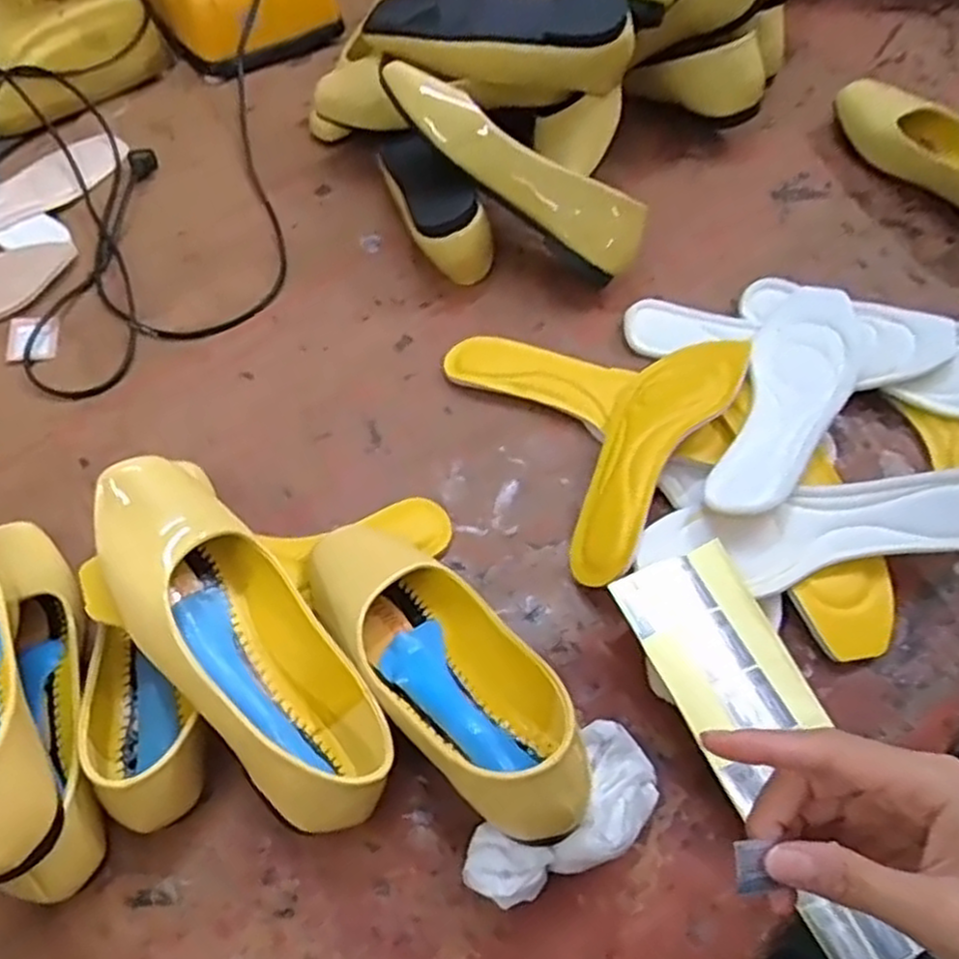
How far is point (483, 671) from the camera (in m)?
0.43
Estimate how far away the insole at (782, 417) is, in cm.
56.3
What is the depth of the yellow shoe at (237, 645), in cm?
44.6
